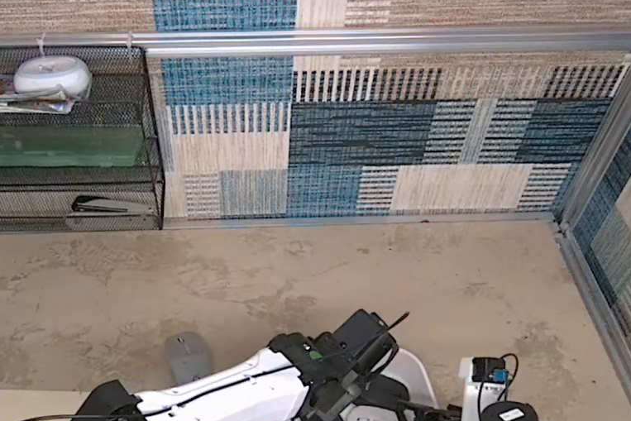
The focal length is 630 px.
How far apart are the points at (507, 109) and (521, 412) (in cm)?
63.3
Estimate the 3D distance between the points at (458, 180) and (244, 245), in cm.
43.2
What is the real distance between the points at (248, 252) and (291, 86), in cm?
31.4
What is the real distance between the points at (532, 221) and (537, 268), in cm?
13.8
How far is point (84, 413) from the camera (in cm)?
53.0
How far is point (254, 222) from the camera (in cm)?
126.5
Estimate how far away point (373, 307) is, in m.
1.12
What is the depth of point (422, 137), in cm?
113.3
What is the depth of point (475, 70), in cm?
102.9
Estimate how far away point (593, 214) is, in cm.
118.9
